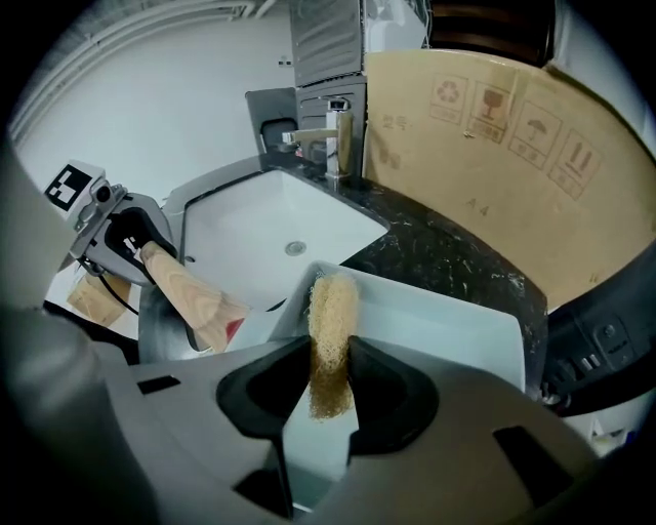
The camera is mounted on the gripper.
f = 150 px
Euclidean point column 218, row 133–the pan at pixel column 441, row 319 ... 98 inches
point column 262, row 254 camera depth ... 13 inches
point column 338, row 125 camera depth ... 10 inches
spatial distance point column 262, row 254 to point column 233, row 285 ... 4 inches
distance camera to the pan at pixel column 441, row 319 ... 5 inches
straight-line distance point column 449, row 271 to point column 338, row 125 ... 13 inches
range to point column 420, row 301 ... 5 inches
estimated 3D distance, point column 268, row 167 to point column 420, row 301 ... 22 inches
